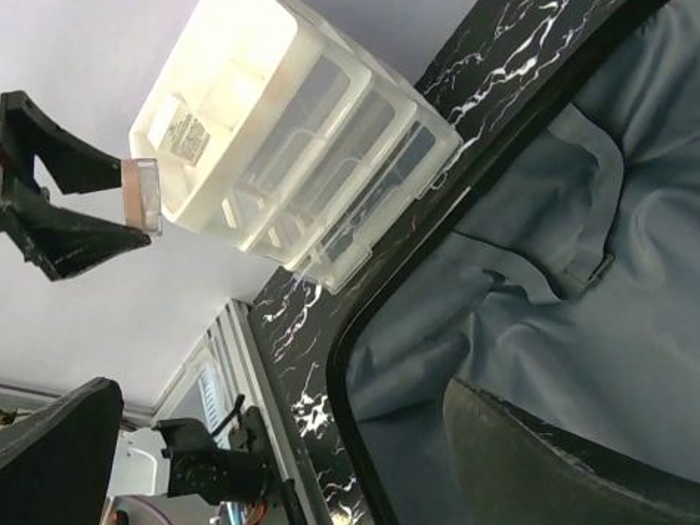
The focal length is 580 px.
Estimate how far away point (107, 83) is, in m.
0.67
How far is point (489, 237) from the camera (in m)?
0.47
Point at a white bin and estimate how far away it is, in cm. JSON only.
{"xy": [291, 145], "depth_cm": 57.5}
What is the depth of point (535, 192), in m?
0.45
